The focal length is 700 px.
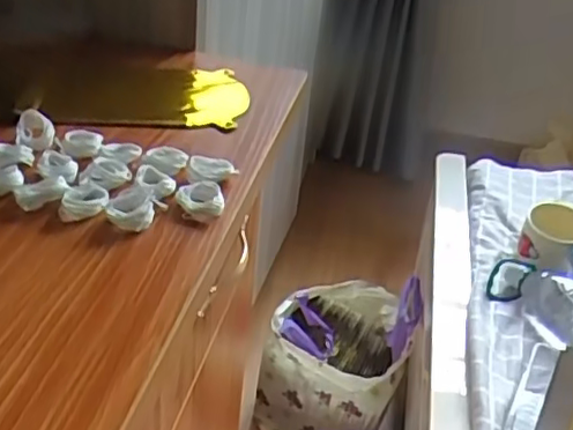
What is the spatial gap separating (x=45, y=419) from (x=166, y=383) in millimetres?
225

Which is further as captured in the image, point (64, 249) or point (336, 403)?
point (336, 403)

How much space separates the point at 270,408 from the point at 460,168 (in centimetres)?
56.3

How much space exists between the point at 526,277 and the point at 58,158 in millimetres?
676

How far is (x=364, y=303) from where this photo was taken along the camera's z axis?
127.8 centimetres

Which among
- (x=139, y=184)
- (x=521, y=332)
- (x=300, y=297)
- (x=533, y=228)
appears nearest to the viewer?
(x=139, y=184)

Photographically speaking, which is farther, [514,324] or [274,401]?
[274,401]

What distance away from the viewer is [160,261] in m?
0.387

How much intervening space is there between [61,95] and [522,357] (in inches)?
24.03

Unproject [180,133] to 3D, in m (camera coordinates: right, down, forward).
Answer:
(-0.081, -0.062, 0.531)

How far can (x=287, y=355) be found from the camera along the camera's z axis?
1087 mm

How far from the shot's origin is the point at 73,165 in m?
0.446

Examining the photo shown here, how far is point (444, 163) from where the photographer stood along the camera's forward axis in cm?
130.1

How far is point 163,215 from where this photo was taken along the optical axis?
16.67 inches

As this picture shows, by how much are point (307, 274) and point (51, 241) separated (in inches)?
49.36

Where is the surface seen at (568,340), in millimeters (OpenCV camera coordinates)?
(354, 157, 890)

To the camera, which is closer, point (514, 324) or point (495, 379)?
point (495, 379)

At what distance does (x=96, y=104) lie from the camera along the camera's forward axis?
67.1 cm

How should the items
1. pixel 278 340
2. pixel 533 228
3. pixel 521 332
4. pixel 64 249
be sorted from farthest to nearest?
pixel 278 340
pixel 533 228
pixel 521 332
pixel 64 249

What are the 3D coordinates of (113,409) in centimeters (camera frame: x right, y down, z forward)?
(-7.5, 8.4, 29.8)

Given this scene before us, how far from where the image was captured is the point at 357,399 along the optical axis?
43.35 inches

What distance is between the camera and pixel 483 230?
3.440ft

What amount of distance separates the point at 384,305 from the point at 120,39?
0.748 metres
